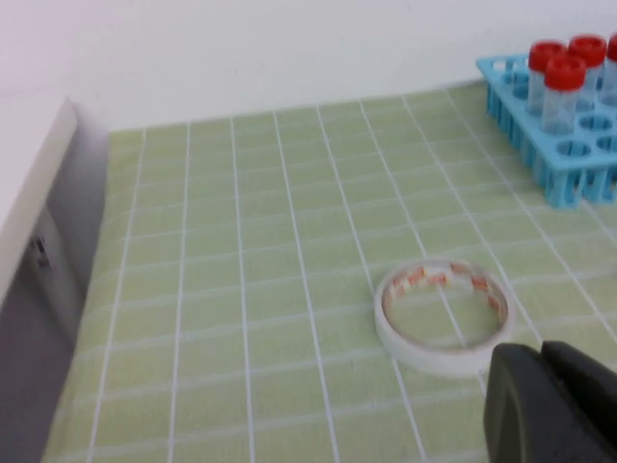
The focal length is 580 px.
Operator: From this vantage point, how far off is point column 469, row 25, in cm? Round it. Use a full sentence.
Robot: Point column 469, row 25 lies at roughly 69 cm from the camera.
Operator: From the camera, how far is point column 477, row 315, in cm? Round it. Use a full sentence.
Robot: The distance from the camera to point column 477, row 315 is 44 cm.
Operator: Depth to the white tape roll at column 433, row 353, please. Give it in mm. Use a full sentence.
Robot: The depth of the white tape roll at column 433, row 353 is 388 mm.
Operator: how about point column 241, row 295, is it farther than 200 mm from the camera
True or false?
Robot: true
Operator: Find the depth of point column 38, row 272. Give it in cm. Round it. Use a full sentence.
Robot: Measured from the camera, point column 38, row 272 is 70 cm away.
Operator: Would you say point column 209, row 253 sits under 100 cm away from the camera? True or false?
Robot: true
